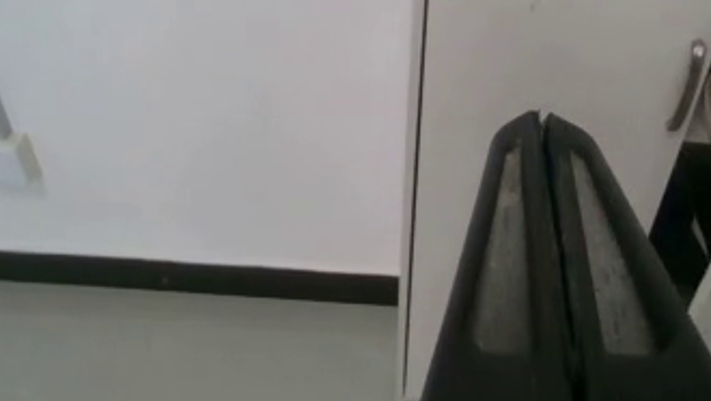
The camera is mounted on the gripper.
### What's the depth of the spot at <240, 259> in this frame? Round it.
1.09 meters

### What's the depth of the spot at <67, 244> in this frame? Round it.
1.11 meters

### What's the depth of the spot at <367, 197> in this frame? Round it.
0.98 meters

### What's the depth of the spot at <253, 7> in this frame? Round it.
0.81 meters

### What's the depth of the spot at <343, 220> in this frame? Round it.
1.02 meters

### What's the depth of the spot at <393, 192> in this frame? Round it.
0.97 meters

